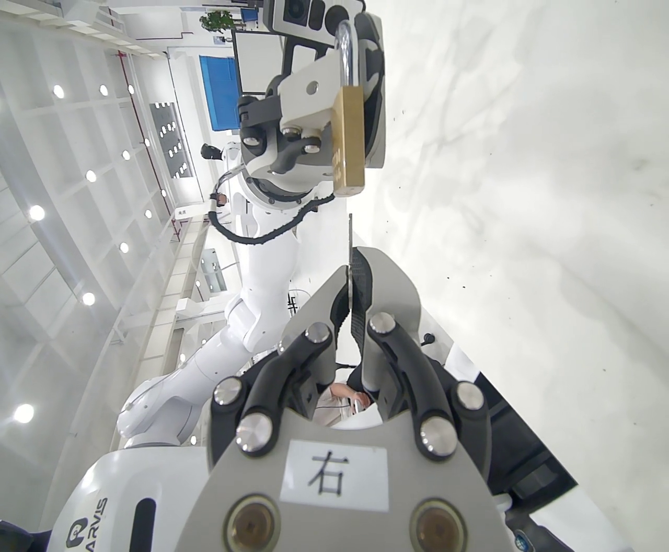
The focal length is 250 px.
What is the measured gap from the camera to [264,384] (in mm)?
79

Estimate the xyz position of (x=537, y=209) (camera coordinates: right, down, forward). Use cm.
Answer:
(15.9, -4.1, 19.1)

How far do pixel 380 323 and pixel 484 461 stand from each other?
0.163 ft

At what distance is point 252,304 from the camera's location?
0.45m

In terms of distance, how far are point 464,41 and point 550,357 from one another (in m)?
0.30

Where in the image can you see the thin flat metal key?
(350, 244)

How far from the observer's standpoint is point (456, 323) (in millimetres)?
310

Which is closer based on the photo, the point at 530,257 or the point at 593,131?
the point at 593,131

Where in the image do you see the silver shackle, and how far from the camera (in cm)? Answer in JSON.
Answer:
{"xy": [348, 66], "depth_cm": 10.8}

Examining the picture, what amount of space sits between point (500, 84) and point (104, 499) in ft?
2.12

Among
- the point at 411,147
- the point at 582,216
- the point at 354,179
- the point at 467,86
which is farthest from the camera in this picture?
the point at 411,147

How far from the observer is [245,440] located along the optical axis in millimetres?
66

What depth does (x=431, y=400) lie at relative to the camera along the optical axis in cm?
7.0

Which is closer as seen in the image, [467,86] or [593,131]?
[593,131]

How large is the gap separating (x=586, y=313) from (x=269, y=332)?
43.4 centimetres

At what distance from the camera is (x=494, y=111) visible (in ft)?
0.70

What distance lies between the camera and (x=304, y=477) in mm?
59

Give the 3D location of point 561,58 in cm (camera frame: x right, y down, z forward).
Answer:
(15.2, -13.7, 15.2)

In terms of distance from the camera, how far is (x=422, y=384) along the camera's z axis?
0.07 meters
